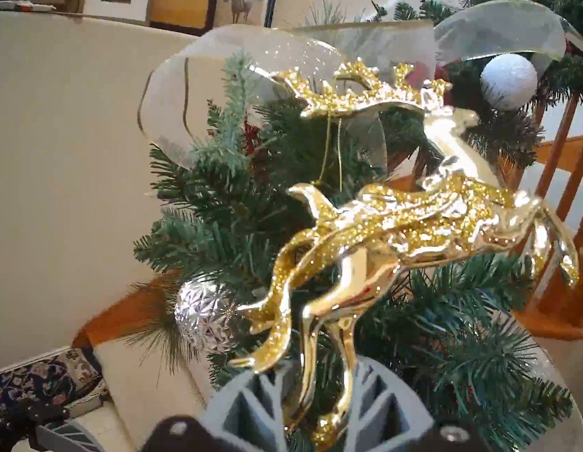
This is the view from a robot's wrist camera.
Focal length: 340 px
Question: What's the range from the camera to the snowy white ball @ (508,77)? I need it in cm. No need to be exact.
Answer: 38 centimeters

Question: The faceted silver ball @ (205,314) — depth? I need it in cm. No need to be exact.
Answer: 26 centimeters

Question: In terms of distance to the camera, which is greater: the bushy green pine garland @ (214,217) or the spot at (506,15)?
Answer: the spot at (506,15)

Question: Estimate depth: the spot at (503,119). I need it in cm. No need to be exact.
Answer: 42 centimeters

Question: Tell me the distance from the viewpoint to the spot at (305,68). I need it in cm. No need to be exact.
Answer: 26 centimeters

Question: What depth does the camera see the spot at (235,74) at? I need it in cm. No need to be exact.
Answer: 21 centimeters

